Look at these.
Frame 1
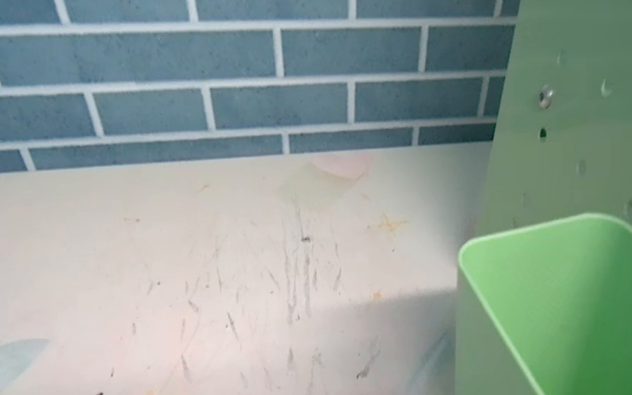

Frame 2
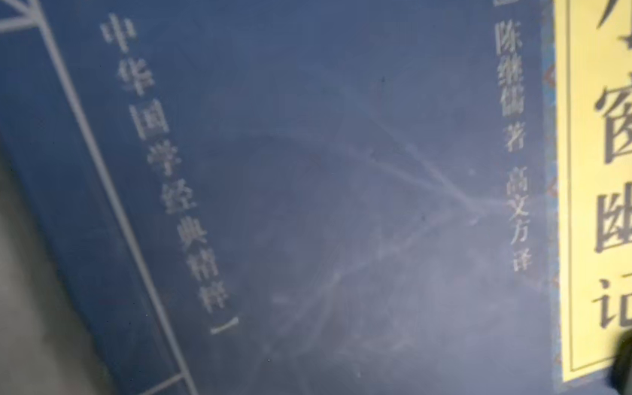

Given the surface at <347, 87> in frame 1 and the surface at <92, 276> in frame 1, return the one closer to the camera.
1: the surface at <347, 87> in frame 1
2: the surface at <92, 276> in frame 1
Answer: 2
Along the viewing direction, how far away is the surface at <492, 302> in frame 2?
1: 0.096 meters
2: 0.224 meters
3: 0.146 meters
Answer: 1
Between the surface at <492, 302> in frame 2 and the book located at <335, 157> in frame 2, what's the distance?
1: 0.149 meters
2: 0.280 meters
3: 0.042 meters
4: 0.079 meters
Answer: 3
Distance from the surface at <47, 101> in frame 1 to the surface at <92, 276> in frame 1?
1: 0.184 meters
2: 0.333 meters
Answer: 1
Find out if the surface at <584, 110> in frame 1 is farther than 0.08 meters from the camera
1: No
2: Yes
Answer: 2
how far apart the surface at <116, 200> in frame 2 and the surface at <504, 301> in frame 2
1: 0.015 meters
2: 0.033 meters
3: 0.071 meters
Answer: 3
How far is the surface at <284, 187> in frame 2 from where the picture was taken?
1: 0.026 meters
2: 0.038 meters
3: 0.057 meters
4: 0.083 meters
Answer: 4
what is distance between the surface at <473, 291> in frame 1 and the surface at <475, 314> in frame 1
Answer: 0.007 meters
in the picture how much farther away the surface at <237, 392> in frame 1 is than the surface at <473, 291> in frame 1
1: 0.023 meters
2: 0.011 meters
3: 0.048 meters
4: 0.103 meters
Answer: 4
